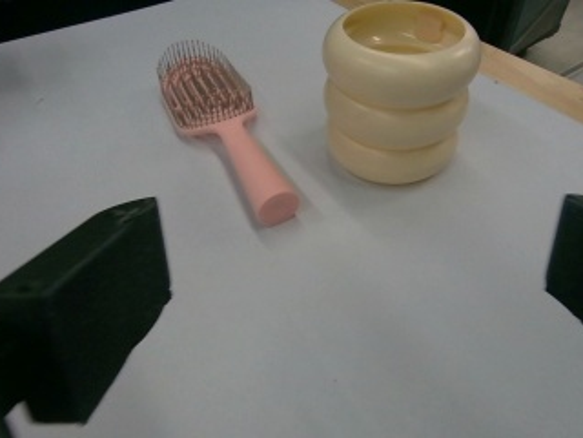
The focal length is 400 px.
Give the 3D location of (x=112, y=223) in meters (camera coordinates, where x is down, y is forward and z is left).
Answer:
(0.001, 0.078, 0.034)

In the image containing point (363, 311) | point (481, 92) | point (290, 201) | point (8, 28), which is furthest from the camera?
point (8, 28)

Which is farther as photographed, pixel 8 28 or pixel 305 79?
pixel 8 28

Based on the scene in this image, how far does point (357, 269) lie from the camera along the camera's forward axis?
0.247 meters

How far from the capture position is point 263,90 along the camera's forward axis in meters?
0.392

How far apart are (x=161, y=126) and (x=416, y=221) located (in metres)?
0.237

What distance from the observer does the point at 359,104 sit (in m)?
0.253

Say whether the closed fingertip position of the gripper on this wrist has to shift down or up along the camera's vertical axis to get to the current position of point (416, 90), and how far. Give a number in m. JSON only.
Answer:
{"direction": "up", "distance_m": 0.083}

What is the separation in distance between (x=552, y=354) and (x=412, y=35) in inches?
9.03

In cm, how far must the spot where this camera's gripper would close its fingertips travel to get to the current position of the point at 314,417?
12.2

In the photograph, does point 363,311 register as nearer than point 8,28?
Yes

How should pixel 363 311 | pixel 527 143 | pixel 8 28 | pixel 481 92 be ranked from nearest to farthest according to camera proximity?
pixel 363 311 → pixel 527 143 → pixel 481 92 → pixel 8 28

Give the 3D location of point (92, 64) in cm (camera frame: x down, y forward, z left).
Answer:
(-16.5, 44.5, 21.2)

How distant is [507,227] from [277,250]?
15.7 centimetres

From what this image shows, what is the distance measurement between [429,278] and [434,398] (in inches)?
2.81

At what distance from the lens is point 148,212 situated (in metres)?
0.084

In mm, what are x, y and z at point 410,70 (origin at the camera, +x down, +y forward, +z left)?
(-86, 223, -69)

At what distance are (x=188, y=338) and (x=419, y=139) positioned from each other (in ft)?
0.617

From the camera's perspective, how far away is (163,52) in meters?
0.456

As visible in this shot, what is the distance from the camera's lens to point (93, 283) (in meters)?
0.067

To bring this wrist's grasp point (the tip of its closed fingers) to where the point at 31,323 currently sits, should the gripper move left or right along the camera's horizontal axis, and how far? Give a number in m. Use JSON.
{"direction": "left", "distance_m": 0.055}

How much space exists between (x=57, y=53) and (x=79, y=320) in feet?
1.651

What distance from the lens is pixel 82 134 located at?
36.3 cm

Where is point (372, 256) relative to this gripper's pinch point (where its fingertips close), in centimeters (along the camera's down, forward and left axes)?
(1.8, 14.1, -3.3)

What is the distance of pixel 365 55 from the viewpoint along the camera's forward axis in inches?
8.96

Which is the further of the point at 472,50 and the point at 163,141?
the point at 163,141

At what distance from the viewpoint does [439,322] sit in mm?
218
